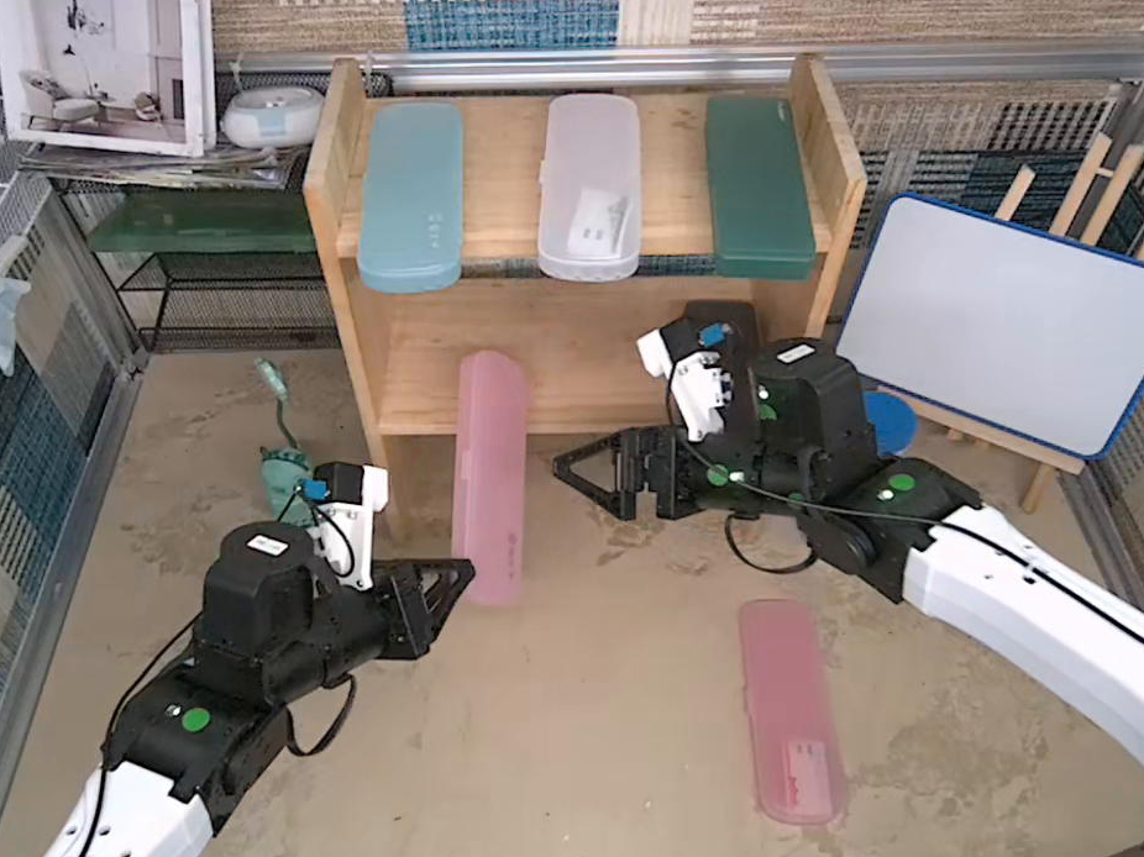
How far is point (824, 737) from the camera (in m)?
0.89
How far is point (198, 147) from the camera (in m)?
0.85
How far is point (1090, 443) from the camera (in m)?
0.99
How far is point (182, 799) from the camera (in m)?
0.51
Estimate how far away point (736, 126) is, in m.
0.77
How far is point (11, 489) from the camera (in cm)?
100.8
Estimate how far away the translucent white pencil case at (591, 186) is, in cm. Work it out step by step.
Endpoints: (541, 186), (641, 186)
Physical size: about 7.6 cm
Size in the image = 641 - 541 = 100 px
Focal length: about 940 px
Distance from the camera = focal length * physical size / size in the image = 940 * 7.6 / 100 = 71.4 cm
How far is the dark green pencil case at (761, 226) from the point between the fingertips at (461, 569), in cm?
35.3
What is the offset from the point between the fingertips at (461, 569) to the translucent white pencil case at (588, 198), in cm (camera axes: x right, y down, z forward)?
10.0, -28.7, -4.9
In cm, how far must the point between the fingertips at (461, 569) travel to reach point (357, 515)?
11.1
